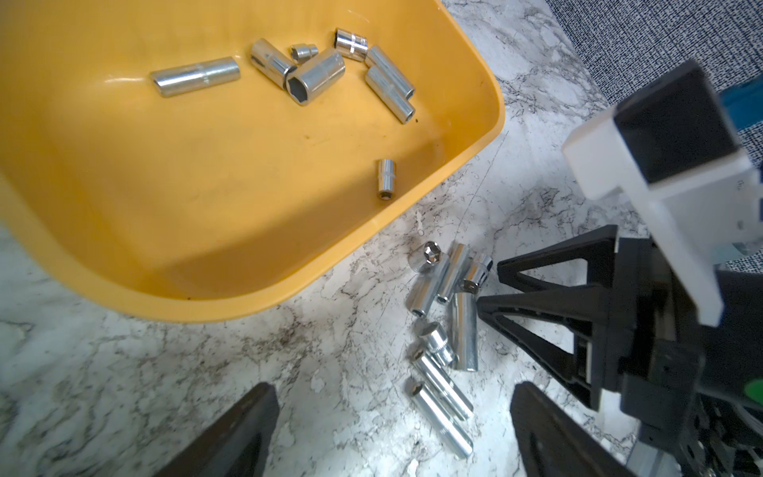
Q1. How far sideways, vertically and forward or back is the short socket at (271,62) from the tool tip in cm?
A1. The move is 7.5 centimetres to the left, 10.7 centimetres up and 13.8 centimetres forward.

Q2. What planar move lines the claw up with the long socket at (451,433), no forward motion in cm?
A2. Correction is 3.4 centimetres to the right and 6.8 centimetres down.

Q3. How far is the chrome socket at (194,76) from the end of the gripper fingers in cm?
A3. Close to 18.3 centimetres.

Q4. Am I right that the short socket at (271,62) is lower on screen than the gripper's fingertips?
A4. No.

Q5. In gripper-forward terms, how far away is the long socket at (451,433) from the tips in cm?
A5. About 2.6 centimetres.

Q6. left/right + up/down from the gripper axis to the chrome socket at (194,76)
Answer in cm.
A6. The in-plane displacement from the gripper axis to the chrome socket at (194,76) amounts to 10.9 centimetres to the left and 9.8 centimetres up.

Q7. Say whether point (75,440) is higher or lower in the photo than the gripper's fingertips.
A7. In the photo, point (75,440) appears lower than the gripper's fingertips.

